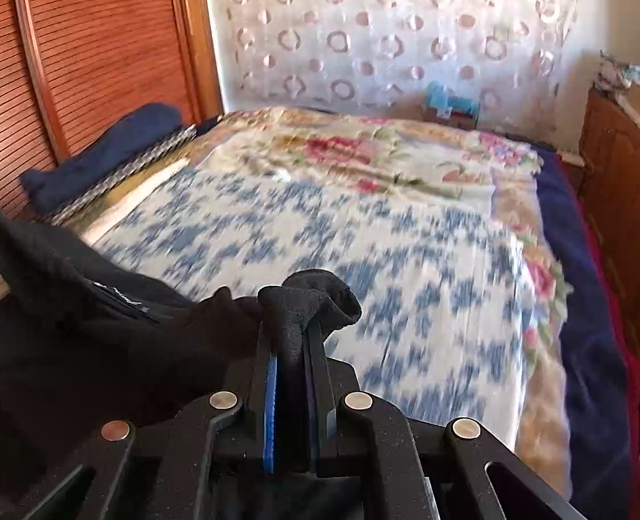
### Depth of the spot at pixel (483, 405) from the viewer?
8.1in

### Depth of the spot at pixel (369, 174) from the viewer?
40.5in

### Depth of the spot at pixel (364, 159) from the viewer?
44.1in

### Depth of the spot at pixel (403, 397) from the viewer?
8.3in

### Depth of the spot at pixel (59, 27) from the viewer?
25.7in

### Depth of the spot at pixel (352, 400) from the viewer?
3.0in

